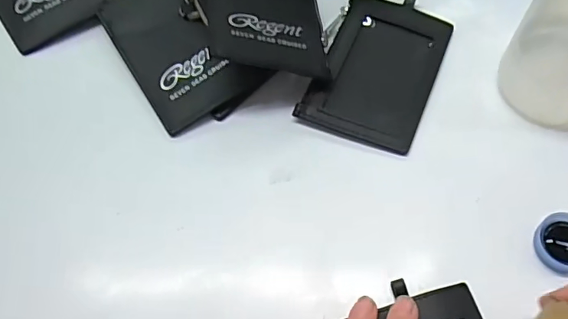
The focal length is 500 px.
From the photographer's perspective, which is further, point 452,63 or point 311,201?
point 452,63

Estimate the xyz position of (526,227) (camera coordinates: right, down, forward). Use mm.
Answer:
(135, 38, 262)

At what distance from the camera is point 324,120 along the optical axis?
305 mm

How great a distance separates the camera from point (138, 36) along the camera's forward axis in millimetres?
341

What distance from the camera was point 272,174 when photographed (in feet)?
0.98

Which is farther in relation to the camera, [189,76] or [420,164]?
[189,76]

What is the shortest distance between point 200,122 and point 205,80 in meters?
0.03

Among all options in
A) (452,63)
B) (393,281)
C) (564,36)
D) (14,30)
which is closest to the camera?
(393,281)

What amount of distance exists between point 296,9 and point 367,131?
0.10 meters

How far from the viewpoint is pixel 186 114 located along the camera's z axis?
0.32 m

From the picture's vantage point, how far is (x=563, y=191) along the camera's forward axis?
0.27m

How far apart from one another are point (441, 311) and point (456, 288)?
16 millimetres

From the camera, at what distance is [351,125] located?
0.30 m

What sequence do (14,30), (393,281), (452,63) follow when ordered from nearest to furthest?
(393,281), (452,63), (14,30)

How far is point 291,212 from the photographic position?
283 millimetres

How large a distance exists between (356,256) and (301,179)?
5.7cm

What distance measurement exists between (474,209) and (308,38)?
0.481 feet

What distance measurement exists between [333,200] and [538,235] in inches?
4.48

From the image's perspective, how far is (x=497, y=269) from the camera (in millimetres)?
254

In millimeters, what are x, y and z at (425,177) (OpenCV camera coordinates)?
(83, 10, 284)

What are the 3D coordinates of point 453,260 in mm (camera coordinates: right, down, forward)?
(93, 55, 260)

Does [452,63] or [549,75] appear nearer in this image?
[549,75]

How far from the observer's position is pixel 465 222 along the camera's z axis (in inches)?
10.59
